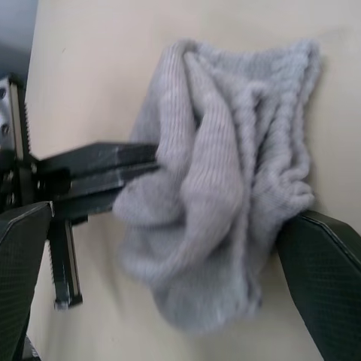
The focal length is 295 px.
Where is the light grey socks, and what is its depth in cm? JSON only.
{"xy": [221, 165], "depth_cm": 7.5}
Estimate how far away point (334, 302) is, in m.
0.066
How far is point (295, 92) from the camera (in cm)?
8.5
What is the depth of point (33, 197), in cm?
13.5
